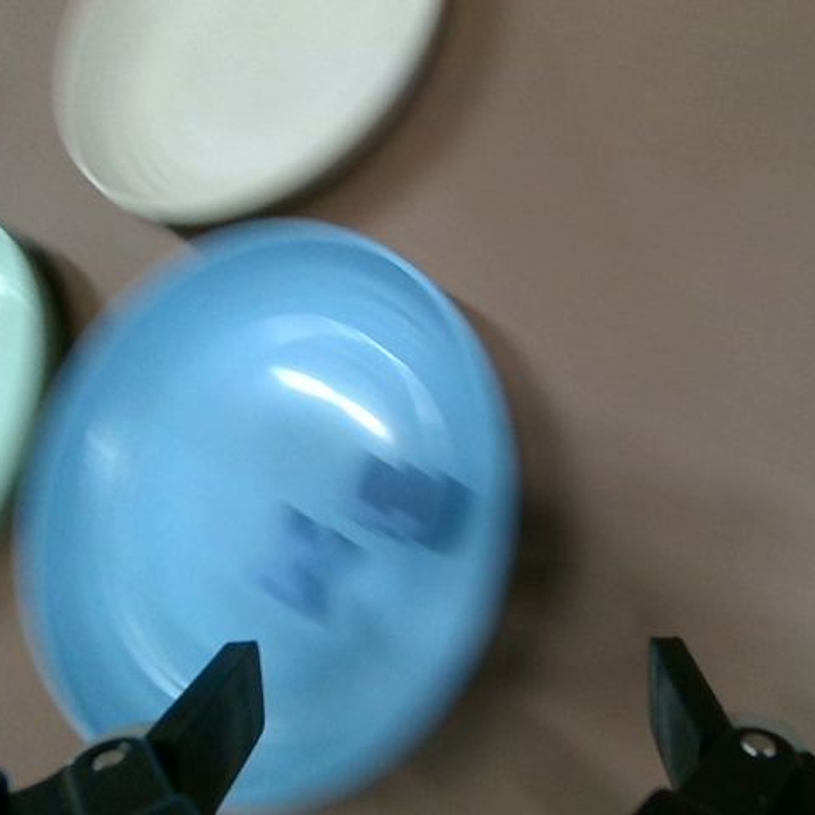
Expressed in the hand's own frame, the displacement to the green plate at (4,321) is 22.9 cm left, 8.5 cm up and 16.7 cm forward.
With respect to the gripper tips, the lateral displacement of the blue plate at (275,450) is 7.3 cm left.
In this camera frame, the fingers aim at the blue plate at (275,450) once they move up.
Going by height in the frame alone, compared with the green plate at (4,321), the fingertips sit lower.
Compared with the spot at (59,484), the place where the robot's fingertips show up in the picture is lower.
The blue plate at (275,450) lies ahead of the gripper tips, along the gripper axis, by 9.1 cm.
